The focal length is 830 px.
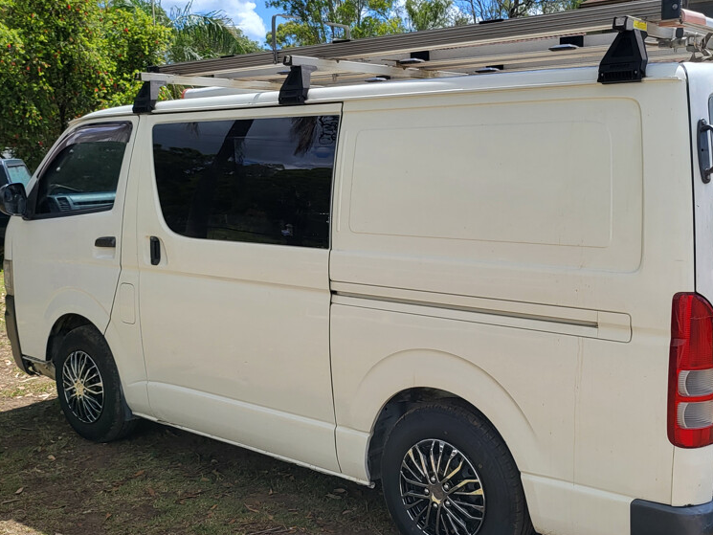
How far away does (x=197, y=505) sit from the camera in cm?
452

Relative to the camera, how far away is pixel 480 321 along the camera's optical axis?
337 cm

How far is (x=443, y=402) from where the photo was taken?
11.8 feet

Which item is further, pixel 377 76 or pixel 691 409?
pixel 377 76

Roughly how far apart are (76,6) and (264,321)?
12.8 meters

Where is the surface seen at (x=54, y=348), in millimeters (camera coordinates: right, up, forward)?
(-1989, -539, 5623)

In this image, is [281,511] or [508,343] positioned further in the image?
[281,511]

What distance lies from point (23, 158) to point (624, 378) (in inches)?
650

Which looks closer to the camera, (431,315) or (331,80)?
(431,315)

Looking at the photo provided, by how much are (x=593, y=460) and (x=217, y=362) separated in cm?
218

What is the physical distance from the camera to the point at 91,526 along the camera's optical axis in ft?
14.3

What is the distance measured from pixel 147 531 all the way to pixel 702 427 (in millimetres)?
2773

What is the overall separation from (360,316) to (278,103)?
1.18 meters

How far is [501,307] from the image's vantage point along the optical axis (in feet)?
10.8

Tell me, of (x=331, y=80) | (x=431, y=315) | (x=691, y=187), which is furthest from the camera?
(x=331, y=80)

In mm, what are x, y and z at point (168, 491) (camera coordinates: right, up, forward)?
(-1049, -1258, 4727)

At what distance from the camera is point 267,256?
416cm

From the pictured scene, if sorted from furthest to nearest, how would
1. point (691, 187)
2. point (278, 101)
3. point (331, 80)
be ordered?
point (331, 80)
point (278, 101)
point (691, 187)

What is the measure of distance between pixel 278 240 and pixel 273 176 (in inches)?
13.3

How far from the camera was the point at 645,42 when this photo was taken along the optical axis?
319 centimetres

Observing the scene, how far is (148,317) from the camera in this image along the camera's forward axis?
485 centimetres

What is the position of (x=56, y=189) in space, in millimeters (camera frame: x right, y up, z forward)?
(-1914, 501, 5478)

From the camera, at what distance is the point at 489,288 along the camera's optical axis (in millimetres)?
3325
